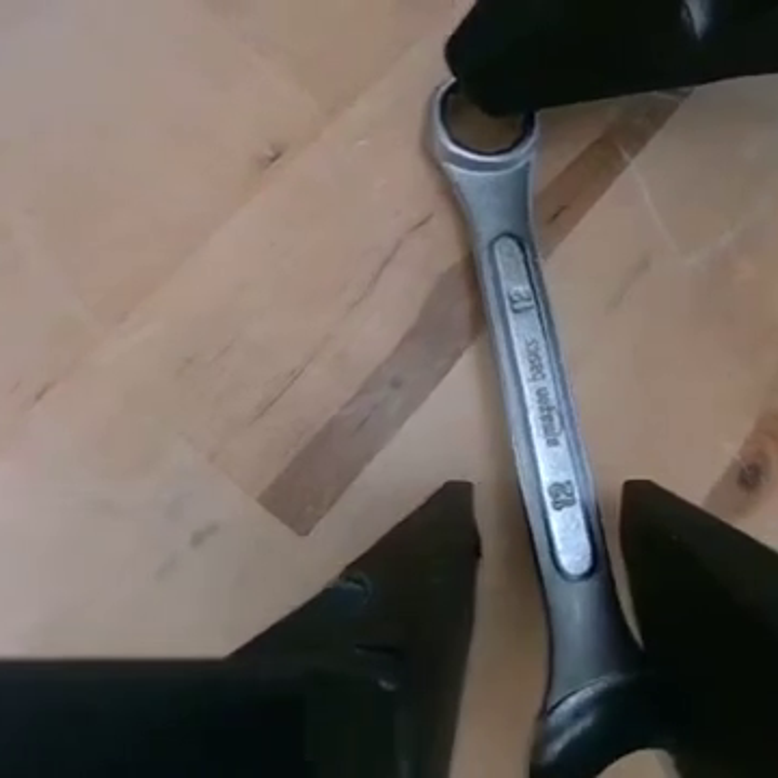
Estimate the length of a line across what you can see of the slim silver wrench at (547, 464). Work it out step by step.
True size ≈ 7.1 cm
Edges: (488, 154), (593, 697)
Size in the image = √((593 − 488)² + (697 − 154)²) = 553 px
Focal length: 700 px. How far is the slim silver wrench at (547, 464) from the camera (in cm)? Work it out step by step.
Distance = focal length × true size / size in the image = 700 × 7.1 / 553 = 9.0 cm
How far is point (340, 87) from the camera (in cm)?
9.9
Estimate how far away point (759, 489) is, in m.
0.096
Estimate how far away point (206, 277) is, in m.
0.092
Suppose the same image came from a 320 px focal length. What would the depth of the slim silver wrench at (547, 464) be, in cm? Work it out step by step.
Distance = focal length × true size / size in the image = 320 × 7.1 / 553 = 4.1 cm
